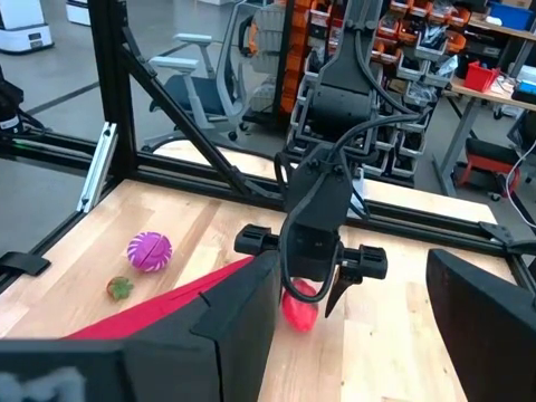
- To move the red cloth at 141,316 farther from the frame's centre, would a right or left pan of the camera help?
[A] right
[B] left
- [A] right
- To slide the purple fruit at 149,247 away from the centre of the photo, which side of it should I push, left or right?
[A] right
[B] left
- [A] right
